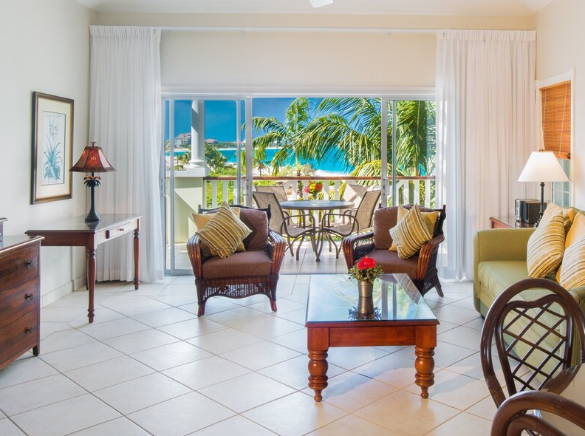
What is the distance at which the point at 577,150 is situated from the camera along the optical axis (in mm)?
5014

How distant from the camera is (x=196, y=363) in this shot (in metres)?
3.75

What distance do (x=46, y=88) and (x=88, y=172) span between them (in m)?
0.80

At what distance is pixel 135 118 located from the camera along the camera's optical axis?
19.5 feet

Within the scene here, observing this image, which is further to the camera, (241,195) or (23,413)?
(241,195)

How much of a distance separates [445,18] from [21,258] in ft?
15.2

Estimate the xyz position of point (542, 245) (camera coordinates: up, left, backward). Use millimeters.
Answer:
(-189, -1704, -3971)

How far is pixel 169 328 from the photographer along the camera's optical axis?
4.50m

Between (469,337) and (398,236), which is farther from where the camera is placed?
(398,236)

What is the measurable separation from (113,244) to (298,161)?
13.4 ft

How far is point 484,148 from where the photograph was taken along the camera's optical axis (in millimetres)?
5987

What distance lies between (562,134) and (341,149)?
4191 mm

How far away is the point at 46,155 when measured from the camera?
16.6 ft

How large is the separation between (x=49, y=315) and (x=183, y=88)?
264 centimetres

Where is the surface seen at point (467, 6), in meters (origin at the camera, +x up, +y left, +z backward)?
(2.14, -1.77, -5.90)

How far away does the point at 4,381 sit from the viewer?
345cm

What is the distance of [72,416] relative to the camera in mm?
2982

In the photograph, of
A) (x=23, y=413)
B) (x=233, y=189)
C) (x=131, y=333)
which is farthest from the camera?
(x=233, y=189)

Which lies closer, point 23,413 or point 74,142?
point 23,413

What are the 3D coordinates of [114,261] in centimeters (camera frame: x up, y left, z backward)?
(-45, 184, -610)

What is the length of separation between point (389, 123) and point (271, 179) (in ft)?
8.13

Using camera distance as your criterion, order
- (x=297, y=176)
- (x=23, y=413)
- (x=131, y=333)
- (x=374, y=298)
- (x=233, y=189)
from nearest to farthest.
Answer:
1. (x=23, y=413)
2. (x=374, y=298)
3. (x=131, y=333)
4. (x=233, y=189)
5. (x=297, y=176)

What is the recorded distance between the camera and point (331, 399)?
317cm
